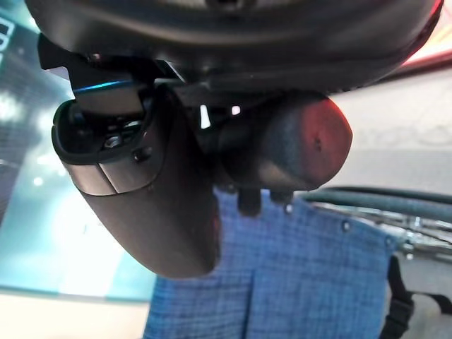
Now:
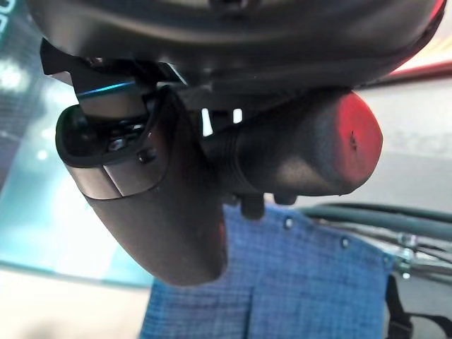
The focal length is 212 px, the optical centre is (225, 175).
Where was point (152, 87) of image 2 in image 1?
on the gripper
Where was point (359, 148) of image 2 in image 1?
moved
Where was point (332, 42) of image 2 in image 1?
on the gripper
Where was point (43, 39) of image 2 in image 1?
on the gripper
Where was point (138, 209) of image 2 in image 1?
on the gripper
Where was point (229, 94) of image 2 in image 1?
on the gripper
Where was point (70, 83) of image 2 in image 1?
on the gripper
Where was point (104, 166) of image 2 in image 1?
on the gripper
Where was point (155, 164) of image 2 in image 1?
on the gripper
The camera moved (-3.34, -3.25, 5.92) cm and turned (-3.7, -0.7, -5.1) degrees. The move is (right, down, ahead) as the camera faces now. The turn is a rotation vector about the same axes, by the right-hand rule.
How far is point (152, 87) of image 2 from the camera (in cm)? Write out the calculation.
Match in image 1: it moves with the camera, so can't triangulate
Estimated depth ≈ 5.9 cm
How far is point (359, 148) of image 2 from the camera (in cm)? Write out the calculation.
Match in image 1: it moved, so can't triangulate
Estimated depth ≈ 6.5 cm
